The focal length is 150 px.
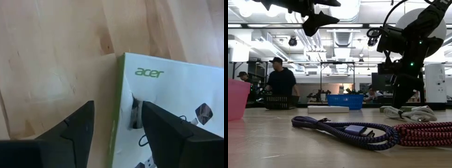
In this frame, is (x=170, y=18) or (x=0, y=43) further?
(x=170, y=18)

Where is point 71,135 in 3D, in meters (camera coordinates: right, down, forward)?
(-0.016, 0.021, 0.060)

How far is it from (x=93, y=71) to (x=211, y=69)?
0.088 metres

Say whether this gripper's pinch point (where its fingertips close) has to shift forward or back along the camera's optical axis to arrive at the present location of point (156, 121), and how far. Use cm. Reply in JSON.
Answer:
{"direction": "back", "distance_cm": 2.5}

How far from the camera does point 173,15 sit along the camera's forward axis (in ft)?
0.405

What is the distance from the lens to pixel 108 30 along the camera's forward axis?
11.4 cm

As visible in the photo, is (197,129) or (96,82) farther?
(96,82)

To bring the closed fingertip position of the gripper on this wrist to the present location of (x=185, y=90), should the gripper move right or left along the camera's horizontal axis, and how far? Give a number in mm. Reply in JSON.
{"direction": "right", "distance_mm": 46}

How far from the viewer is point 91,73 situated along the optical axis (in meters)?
0.112

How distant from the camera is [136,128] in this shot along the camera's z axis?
0.105 m

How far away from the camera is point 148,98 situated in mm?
106

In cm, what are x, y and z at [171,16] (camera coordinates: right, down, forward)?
(4.7, -5.4, 12.3)

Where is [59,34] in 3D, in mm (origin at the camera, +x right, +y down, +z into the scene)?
(-38, -36, 108)

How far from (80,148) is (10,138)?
0.220ft

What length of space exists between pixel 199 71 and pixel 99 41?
76 millimetres

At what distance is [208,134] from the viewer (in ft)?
0.212

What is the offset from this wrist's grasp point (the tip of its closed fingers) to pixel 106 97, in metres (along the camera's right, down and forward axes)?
(-0.011, -0.008, 0.004)

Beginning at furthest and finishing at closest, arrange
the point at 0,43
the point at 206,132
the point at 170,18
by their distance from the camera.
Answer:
the point at 170,18
the point at 0,43
the point at 206,132

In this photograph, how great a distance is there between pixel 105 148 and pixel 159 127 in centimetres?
5.1

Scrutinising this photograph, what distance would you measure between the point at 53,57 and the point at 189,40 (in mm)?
108

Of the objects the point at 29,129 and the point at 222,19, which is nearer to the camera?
the point at 29,129

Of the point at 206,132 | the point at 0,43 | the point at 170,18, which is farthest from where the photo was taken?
the point at 170,18

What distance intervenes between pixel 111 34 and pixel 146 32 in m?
0.028

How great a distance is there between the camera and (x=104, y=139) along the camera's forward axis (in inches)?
4.48

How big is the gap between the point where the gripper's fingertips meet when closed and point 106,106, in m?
0.012

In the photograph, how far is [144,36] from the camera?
119mm

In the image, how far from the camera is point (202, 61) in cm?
12.8
